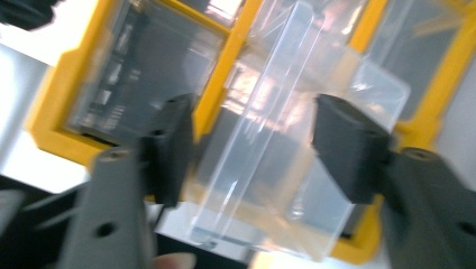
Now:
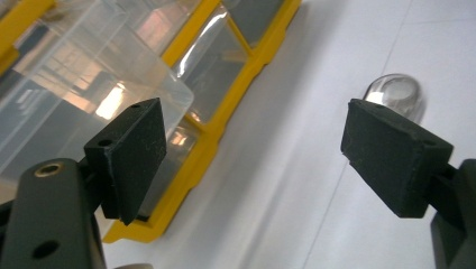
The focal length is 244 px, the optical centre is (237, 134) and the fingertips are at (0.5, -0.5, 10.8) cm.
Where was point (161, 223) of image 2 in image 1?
[369, 244]
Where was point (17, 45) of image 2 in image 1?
[224, 87]
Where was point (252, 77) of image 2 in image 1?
[475, 44]
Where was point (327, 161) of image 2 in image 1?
out of view
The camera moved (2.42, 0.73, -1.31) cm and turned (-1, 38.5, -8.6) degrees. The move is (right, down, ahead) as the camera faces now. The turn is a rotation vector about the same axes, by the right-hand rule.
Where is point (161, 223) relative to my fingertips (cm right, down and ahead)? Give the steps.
Match in image 1: (369, 244)
Lens distortion: small, but the parallax is too slight for a reliable depth
Estimated depth ~ 26.3 cm
Right of the camera ~ -8.3 cm
Down from the camera ~ 9.7 cm
From the fingertips = (right, down, depth) - fingertips = (-8.3, 9.7, 26.3) - (0.5, -0.5, 10.8) = (-8.8, 10.2, 15.5) cm
Between the fingers? no
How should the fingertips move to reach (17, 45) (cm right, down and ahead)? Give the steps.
Match in image 1: (224, 87)
Lens distortion: small, but the parallax is too slight for a reliable depth
Estimated depth ~ 15.9 cm
Right of the camera ~ -14.5 cm
Down from the camera ~ -5.9 cm
From the fingertips = (right, down, depth) - fingertips = (-14.5, -5.9, 15.9) - (0.5, -0.5, 10.8) = (-15.0, -5.4, 5.1) cm
Between the fingers? no
